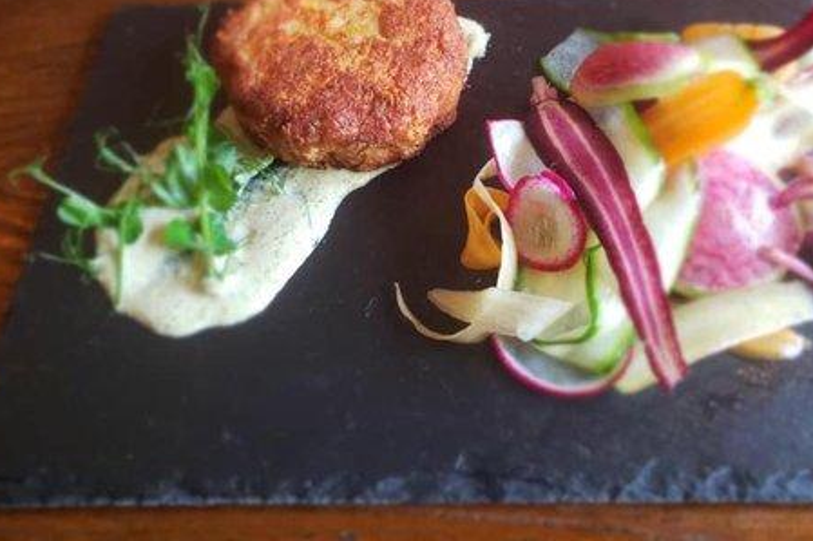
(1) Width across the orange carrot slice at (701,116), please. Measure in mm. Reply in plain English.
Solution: Something like 18 millimetres.
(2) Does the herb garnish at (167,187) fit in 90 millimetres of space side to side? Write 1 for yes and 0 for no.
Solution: 1
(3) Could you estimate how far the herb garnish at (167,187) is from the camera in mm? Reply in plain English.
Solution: About 417 millimetres from the camera.
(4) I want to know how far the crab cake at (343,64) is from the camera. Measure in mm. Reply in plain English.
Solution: Around 450 millimetres.
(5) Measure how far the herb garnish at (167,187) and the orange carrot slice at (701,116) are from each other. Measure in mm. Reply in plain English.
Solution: 146 millimetres
